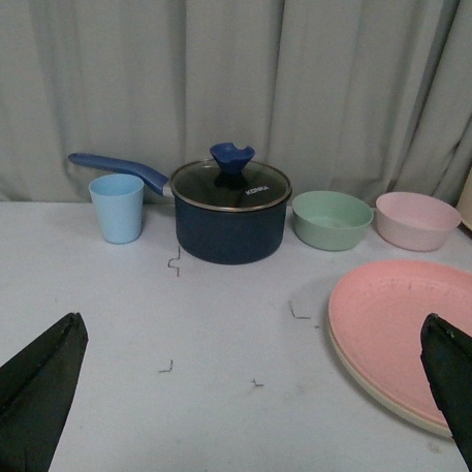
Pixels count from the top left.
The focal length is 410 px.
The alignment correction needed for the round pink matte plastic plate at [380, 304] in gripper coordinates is 7.7 in to the right and 9.7 in down.
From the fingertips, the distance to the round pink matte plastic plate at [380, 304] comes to 17.0 in.
